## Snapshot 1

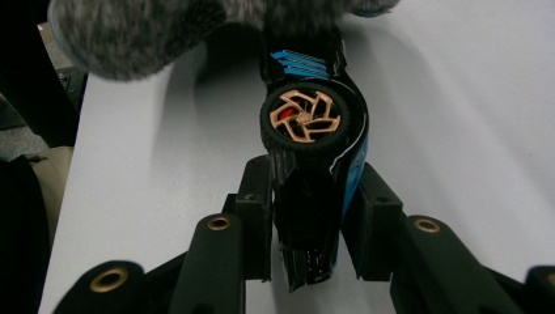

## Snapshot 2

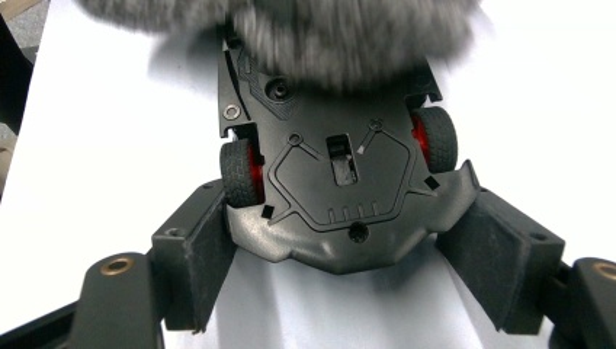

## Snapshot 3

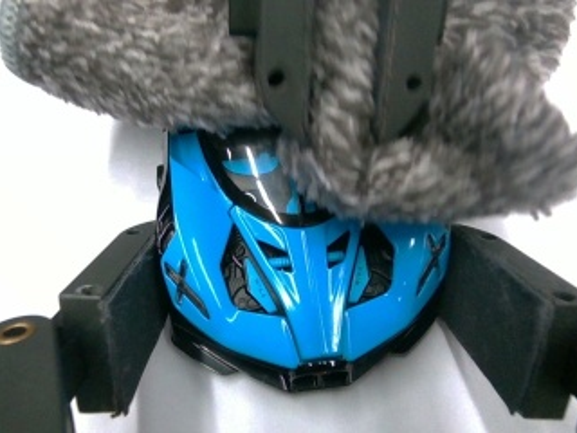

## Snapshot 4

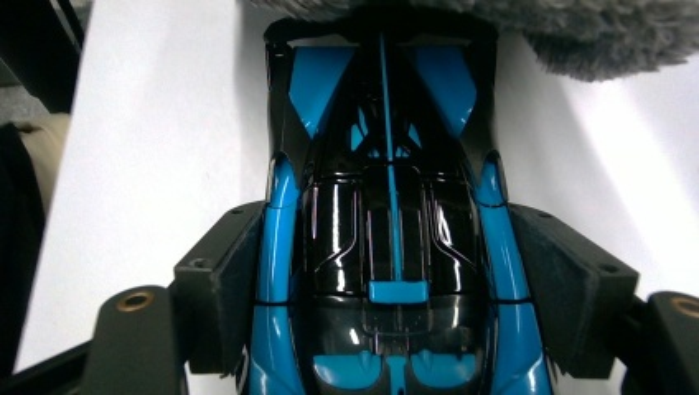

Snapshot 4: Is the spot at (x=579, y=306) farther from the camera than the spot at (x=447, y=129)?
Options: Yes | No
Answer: No
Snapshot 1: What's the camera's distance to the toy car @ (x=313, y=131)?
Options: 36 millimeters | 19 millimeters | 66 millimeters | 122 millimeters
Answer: 66 millimeters
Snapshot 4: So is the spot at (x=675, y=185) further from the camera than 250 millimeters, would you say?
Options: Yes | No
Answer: No
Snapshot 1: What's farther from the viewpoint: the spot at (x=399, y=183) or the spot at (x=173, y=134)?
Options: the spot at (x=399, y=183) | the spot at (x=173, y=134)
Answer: the spot at (x=173, y=134)
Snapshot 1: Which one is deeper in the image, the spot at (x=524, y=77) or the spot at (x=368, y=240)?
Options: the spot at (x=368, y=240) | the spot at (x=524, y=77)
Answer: the spot at (x=524, y=77)
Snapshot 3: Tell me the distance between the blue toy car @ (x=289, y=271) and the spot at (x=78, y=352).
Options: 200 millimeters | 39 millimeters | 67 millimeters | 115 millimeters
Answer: 39 millimeters
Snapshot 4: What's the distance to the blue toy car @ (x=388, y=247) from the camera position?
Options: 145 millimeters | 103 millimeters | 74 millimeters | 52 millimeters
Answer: 74 millimeters
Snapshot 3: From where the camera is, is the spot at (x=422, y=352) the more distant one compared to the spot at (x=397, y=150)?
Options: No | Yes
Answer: Yes
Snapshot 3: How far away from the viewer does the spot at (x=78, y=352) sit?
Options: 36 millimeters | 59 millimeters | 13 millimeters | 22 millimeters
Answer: 59 millimeters
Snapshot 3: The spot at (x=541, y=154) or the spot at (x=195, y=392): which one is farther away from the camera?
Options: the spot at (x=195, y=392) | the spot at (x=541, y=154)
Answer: the spot at (x=195, y=392)
